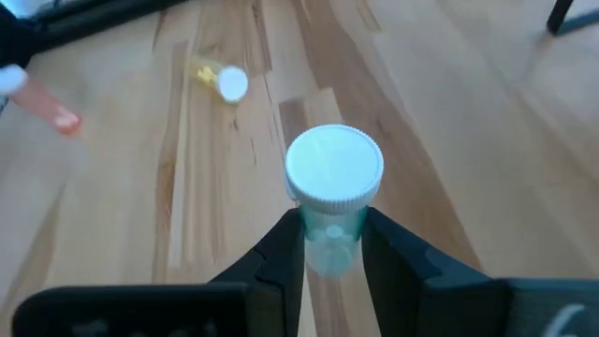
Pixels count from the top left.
Is it correct to say that the white cap at (333, 160) sits nearer to the camera than the bottle at (25, 92)?
yes
If the bottle at (25, 92) were nudged slightly to the right from the camera's view, would the bottle at (25, 92) and the white cap at (333, 160) end up further apart or closer together?
closer together
To crop the white cap at (333, 160) out of this picture while leaving the bottle at (25, 92) in, which edge, right or left, should the crop come from?
right
